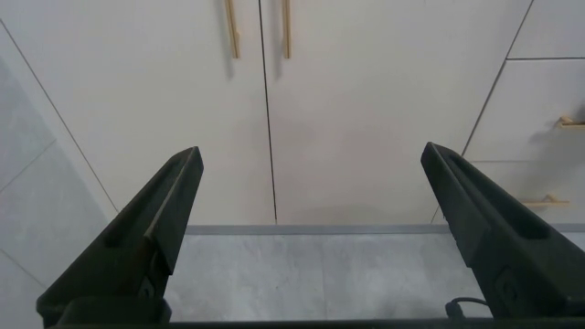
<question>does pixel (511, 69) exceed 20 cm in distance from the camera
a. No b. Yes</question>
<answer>b</answer>
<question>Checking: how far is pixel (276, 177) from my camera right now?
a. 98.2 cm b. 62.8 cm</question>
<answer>b</answer>
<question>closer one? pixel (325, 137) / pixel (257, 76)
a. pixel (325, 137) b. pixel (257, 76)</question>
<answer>b</answer>
